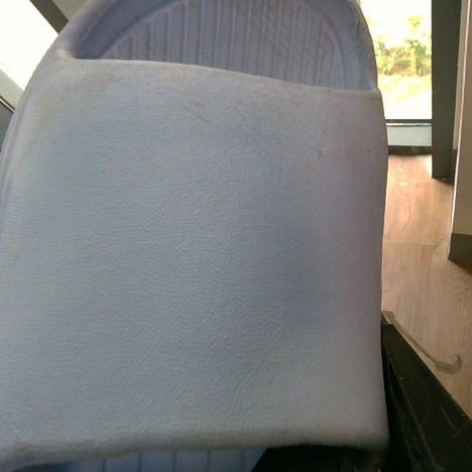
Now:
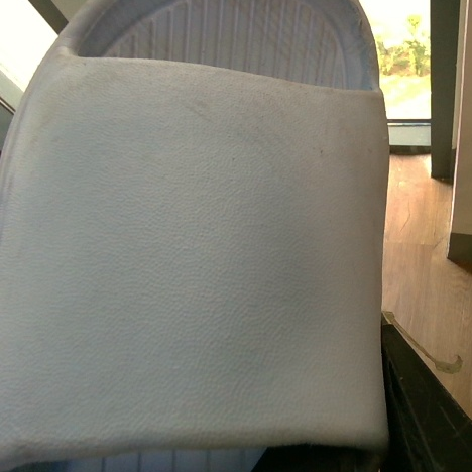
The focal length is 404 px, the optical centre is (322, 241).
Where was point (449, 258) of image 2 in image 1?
[450, 259]
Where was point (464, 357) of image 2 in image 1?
[464, 357]
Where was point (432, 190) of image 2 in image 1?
[432, 190]
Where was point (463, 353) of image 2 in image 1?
[463, 353]
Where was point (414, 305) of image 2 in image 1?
[414, 305]
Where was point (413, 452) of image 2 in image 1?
on the gripper
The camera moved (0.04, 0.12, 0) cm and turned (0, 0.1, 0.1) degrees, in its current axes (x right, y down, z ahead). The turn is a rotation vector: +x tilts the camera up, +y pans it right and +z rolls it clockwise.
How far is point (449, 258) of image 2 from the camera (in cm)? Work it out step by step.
Same point in image 1: (450, 259)
Lens distortion: small
With the camera's turn undone = (450, 259) rotated by (0, -0.1, -0.1) degrees = (449, 259)
Disparity in y = 259 - 258 = 1 px, too small to triangulate
Depth ~ 81.8 cm
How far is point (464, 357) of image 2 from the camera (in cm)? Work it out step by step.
Same point in image 1: (464, 357)
Lens distortion: small
With the camera's turn undone = (464, 357) rotated by (0, -0.1, -0.1) degrees = (463, 357)
Disparity in x = 463 - 464 = -1 px, too small to triangulate
Depth ~ 70.8 cm
